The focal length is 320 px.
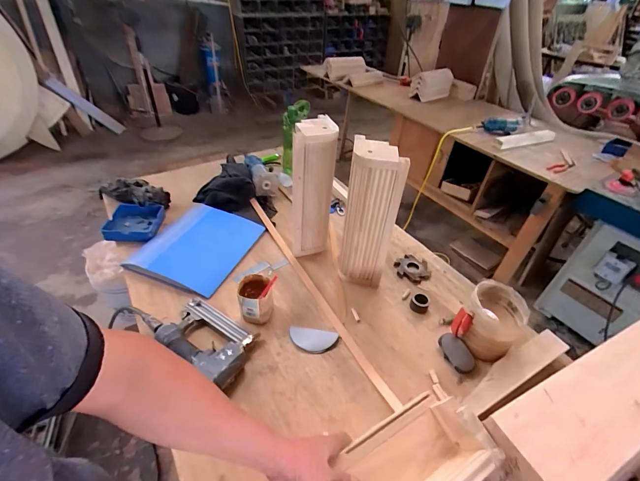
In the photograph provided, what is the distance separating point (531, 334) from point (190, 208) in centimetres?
101.8

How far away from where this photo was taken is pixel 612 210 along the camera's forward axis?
136.1 centimetres

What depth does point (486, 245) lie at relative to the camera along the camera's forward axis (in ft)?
6.89

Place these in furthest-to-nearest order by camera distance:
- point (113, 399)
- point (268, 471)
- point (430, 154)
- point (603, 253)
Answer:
point (430, 154) → point (603, 253) → point (268, 471) → point (113, 399)

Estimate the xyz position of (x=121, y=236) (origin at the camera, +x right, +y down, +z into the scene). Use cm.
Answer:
(-57.1, -1.2, 92.2)

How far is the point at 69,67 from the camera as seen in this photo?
2.15 m

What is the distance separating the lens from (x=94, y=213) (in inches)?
84.03

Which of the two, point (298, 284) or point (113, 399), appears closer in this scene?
point (113, 399)

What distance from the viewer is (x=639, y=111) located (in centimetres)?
165.8

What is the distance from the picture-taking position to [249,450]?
0.41 m

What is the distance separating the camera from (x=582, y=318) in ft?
5.20

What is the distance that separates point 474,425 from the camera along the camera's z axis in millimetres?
471

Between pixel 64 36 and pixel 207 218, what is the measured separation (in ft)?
6.76

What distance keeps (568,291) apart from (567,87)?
3.863 ft

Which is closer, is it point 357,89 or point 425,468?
point 425,468

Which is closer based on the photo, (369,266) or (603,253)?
(369,266)

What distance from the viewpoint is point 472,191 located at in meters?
1.93

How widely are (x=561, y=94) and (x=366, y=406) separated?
7.116ft

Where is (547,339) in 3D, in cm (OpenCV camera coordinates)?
(51.5, 22.4, 72.4)

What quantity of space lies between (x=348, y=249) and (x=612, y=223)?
130.7 cm

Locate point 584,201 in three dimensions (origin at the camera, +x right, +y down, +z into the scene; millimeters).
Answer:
(1180, -175, 1428)

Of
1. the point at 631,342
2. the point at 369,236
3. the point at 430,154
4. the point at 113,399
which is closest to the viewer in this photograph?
the point at 113,399

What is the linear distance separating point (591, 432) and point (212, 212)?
0.99 metres
